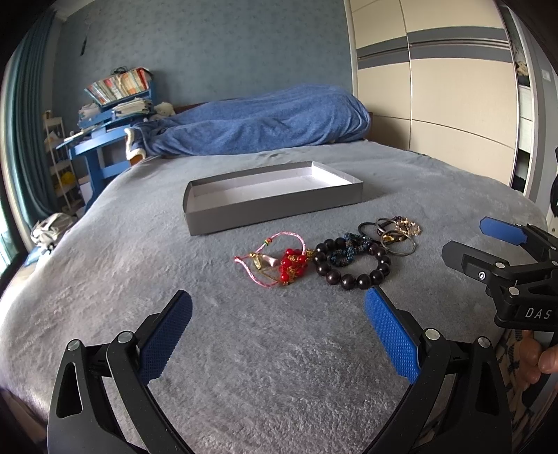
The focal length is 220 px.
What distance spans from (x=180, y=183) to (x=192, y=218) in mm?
363

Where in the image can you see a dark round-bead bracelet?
(352,276)

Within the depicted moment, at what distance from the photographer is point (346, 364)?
0.12 m

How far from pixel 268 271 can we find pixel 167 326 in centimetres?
14.6

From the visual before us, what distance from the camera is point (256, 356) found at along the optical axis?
0.431 feet

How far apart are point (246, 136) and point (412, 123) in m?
1.28

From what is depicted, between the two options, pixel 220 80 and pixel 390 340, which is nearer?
pixel 390 340

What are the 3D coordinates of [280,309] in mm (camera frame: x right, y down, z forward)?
(1, 66, 172)

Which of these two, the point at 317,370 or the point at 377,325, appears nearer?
the point at 377,325

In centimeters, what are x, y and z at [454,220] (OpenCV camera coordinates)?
(30.4, -1.7, 27.9)

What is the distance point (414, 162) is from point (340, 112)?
0.58 metres

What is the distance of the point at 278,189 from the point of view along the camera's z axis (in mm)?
436

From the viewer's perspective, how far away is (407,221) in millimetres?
281

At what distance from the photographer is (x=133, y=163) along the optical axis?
0.93 m

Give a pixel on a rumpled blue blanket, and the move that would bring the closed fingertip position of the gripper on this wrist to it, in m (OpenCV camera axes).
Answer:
(258,122), offset (-0.111, -0.616, 0.923)

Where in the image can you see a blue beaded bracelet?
(348, 251)

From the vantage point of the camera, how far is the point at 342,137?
3.573ft

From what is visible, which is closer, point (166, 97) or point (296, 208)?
point (296, 208)

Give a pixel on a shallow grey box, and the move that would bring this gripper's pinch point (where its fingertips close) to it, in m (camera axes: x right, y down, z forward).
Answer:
(275,210), offset (-0.004, -0.065, 0.181)

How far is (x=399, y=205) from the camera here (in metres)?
0.34

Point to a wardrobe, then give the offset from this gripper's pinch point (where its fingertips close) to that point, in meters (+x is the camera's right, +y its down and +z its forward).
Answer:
[436, 87], offset (1.082, -1.017, 0.794)

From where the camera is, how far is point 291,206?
1.044ft
